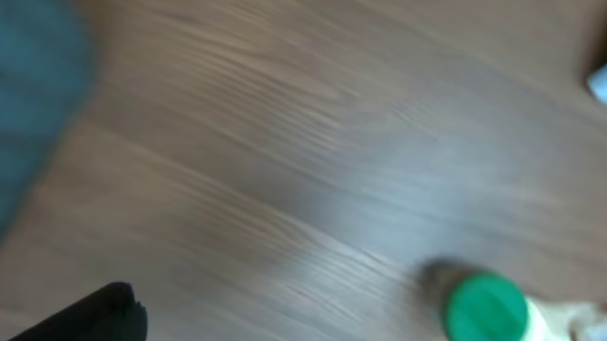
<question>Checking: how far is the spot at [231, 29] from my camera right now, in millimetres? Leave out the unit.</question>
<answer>477</answer>
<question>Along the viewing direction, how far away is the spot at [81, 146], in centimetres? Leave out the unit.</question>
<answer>46.8</answer>
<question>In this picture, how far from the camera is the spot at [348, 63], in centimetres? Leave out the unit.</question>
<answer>47.7</answer>
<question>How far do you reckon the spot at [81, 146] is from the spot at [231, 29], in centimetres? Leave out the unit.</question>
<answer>16.6</answer>
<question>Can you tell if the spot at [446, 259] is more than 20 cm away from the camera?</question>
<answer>yes</answer>
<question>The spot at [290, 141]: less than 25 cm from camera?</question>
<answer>no</answer>
